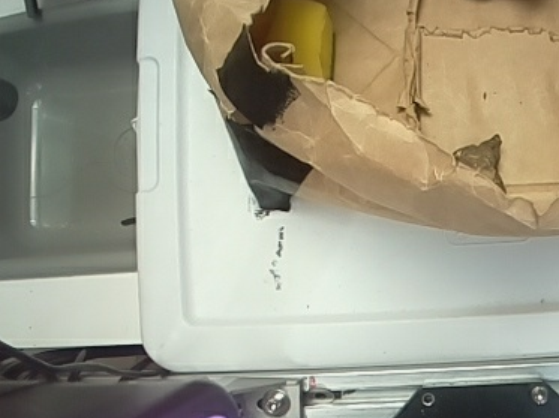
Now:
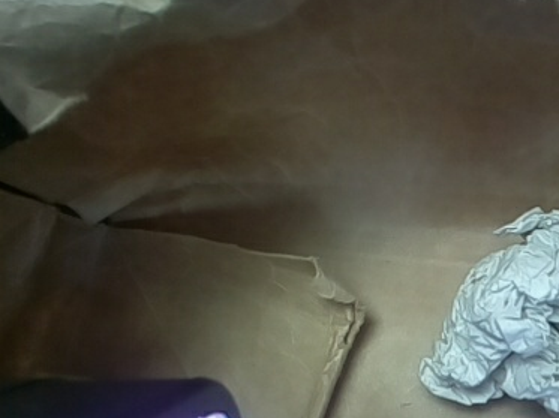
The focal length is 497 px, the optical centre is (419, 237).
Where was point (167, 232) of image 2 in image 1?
out of view
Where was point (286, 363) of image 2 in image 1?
out of view
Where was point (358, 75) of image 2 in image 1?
out of view
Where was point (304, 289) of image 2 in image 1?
out of view
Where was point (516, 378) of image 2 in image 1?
out of view
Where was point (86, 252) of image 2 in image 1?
out of view
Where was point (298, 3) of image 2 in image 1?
out of view
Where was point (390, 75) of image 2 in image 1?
out of view
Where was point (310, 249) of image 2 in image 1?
out of view
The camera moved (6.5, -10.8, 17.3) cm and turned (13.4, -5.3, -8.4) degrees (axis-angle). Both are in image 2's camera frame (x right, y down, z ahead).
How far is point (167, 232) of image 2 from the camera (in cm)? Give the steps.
Same point in image 1: out of view, so can't triangulate
Estimated depth ≈ 15.5 cm
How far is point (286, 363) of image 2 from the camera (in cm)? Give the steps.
Same point in image 1: out of view, so can't triangulate
Estimated depth ≈ 13.9 cm
